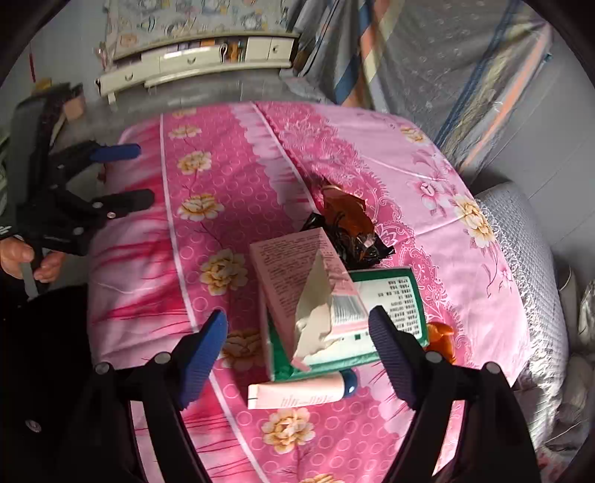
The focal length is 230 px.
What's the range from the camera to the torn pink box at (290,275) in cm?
Approx. 16.3 centimeters.
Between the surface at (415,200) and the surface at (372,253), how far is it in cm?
Approx. 19.3 centimeters.
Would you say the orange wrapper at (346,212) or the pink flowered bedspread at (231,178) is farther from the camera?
The pink flowered bedspread.
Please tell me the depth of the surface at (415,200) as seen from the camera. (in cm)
Approx. 34.9 centimeters.
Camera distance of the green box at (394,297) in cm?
Approx. 19.7 centimeters.
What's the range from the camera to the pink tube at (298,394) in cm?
Approx. 16.1 centimeters.
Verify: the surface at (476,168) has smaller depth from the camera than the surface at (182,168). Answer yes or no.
No.
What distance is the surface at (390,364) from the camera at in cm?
Approx. 8.5 centimeters.
